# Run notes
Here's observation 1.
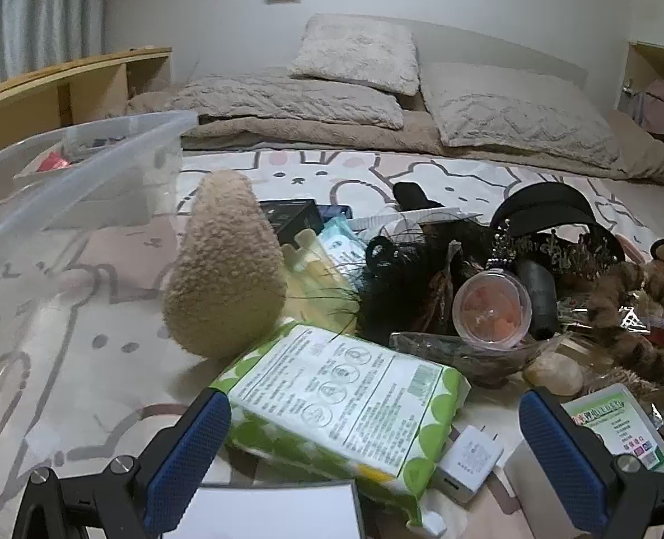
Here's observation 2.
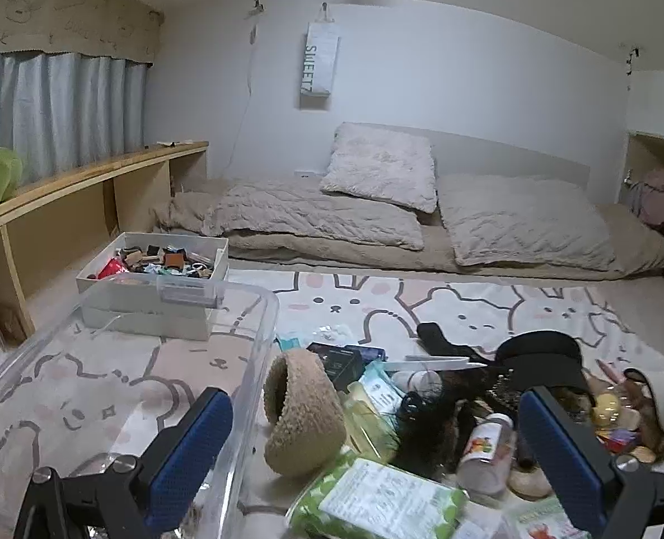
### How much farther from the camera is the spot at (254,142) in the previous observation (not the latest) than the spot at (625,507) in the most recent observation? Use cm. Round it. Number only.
80

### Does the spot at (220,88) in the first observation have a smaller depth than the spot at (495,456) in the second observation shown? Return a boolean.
False

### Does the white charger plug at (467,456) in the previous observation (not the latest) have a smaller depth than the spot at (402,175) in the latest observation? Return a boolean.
True

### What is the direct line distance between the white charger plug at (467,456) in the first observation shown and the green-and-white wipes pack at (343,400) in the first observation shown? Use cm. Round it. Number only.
10

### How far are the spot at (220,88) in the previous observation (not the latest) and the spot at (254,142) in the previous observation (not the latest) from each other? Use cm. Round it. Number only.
20

